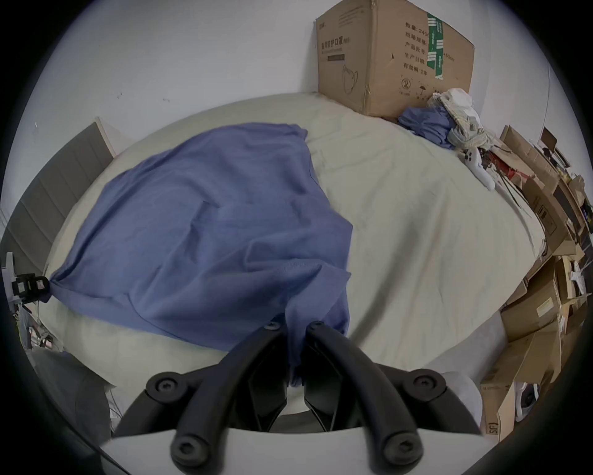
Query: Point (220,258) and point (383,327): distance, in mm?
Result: Around 153 millimetres.
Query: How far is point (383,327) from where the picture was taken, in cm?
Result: Around 11.8 centimetres.
